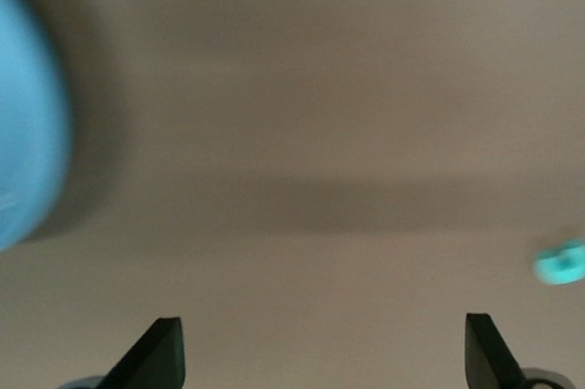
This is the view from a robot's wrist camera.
[request] In the wrist-mounted camera's frame, is an up or a down shift needed to point at the blue plate at pixel (15,118)?
[reply] up
[request] How far in front of the end effector tip, along its axis, is the blue plate at pixel (15,118)? I need it in m. Just the number.
[reply] 0.077
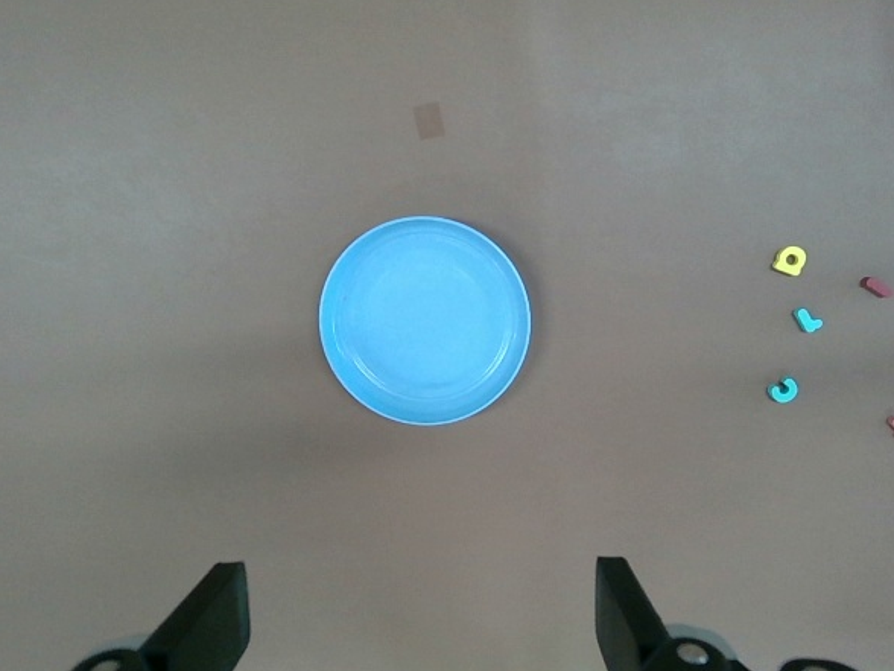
[request] In the wrist-mounted camera's frame, is an up or a down shift needed to point at the blue plate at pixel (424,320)?
[reply] up
[request] How far in front of the end effector tip, along its axis, is the blue plate? I need it in m. Just the number.
[reply] 0.410
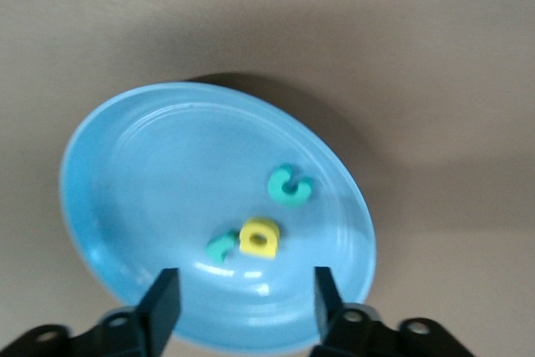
[request] In the wrist-mounted camera's frame, is an up or a down shift needed to point at the blue plate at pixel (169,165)?
[reply] up
[request] How far in front of the end effector tip, along its axis, is the blue plate? I need it in m. Just the number.
[reply] 0.058
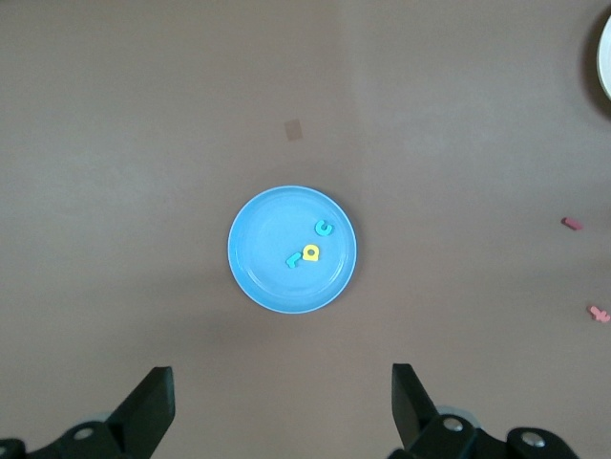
[request] In the wrist-mounted camera's frame, is an up or a down shift needed to point at the blue plate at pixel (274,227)?
[reply] up
[request] How far in front of the end effector tip, along its axis, is the blue plate? I need it in m. Just the number.
[reply] 0.422
